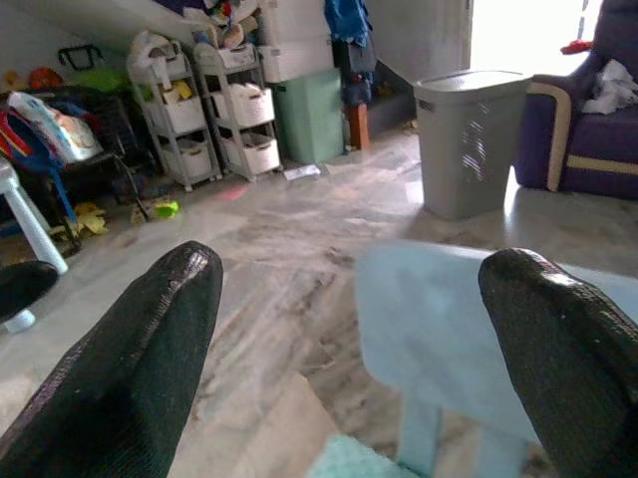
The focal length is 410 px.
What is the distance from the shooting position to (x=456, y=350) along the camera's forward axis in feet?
1.397

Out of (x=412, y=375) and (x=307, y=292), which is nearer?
(x=412, y=375)

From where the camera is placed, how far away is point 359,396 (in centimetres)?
106.8

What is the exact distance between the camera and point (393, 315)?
17.89 inches

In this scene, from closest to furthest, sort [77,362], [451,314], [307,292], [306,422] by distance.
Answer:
[77,362] < [451,314] < [306,422] < [307,292]

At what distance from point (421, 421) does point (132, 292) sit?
493 millimetres

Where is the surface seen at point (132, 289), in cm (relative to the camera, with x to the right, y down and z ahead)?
(-3.5, 1.0, 7.8)

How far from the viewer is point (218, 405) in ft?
3.624

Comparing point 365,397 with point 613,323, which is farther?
point 365,397

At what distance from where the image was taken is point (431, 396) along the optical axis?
468 mm

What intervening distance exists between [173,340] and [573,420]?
70mm

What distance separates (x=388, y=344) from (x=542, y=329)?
413mm

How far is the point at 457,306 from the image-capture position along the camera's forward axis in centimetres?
40.9

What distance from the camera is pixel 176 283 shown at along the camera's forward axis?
0.077m

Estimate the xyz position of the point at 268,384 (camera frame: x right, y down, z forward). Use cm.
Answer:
(-13.7, 41.5, 114.2)

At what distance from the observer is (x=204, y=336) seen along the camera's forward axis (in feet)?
0.297

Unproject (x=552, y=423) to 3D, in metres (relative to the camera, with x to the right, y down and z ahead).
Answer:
(0.044, 0.035, 0.075)

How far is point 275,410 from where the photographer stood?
106.5 centimetres

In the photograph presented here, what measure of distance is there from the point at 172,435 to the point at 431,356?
41.4 cm

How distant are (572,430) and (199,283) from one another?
0.244 ft

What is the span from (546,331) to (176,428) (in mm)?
70

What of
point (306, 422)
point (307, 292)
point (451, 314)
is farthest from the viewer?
point (307, 292)

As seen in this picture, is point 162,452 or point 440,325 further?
point 440,325
